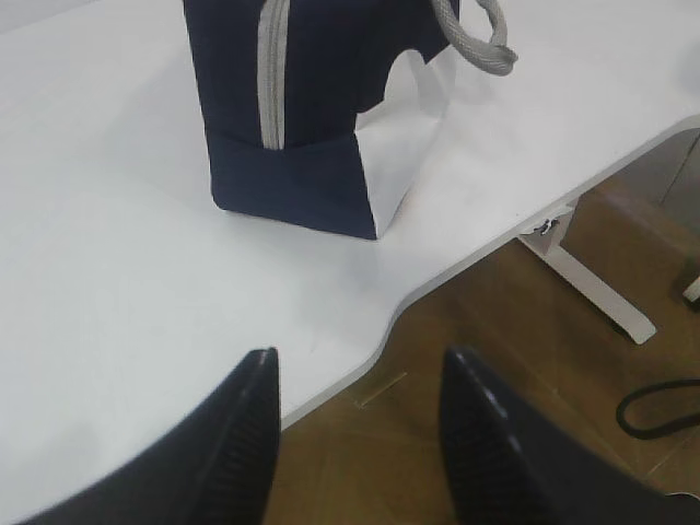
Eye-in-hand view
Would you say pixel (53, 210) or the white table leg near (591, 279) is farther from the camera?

The white table leg near (591, 279).

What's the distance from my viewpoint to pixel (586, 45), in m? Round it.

Around 0.57 meters.

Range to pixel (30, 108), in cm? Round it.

Around 54 centimeters.

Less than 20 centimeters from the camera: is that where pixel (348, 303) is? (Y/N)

N.

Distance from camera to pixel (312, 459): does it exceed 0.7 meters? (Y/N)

Y.

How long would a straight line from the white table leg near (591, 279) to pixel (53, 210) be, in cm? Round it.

Around 113 centimeters.

